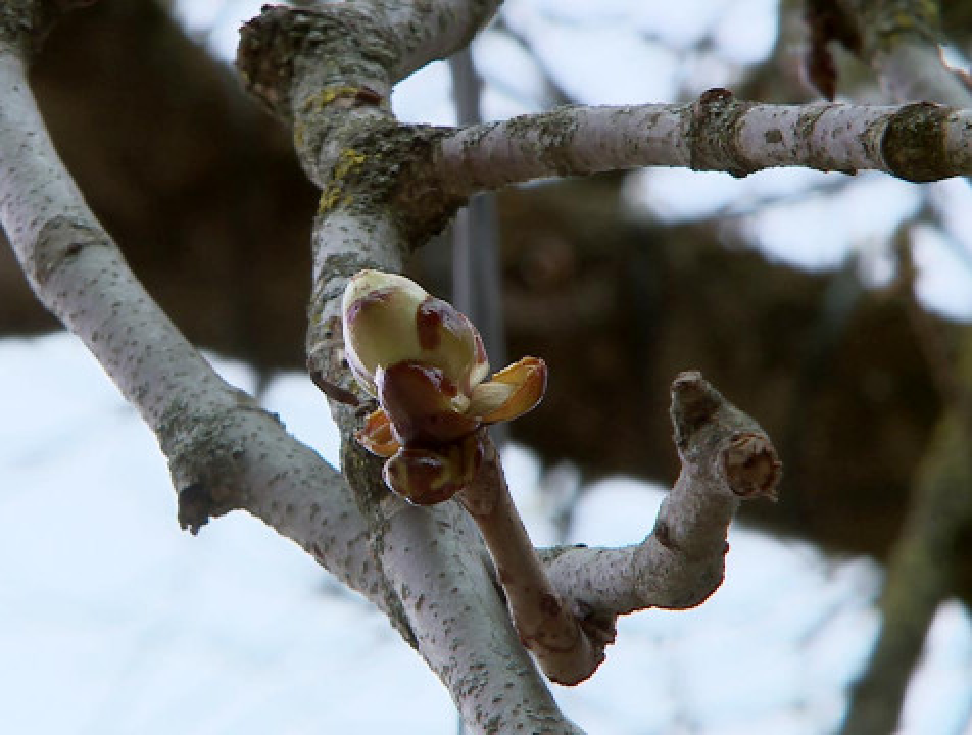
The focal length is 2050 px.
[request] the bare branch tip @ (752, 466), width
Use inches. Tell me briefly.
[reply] Measured across, the bare branch tip @ (752, 466) comes to 0.3 inches.
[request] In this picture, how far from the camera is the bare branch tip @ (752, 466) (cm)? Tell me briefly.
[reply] The distance from the camera to the bare branch tip @ (752, 466) is 28.7 centimetres.
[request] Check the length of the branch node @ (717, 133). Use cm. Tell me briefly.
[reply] Along its longest axis, the branch node @ (717, 133) measures 1.3 centimetres.
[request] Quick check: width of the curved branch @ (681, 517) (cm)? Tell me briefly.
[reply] Measured across, the curved branch @ (681, 517) comes to 1.2 centimetres.
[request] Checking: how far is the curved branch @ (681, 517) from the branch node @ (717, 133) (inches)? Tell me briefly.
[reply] Measured in 3D, the distance from the curved branch @ (681, 517) to the branch node @ (717, 133) is 2.5 inches.
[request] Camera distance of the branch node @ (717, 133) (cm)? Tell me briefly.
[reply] From the viewpoint of this photo, the branch node @ (717, 133) is 33.0 centimetres away.
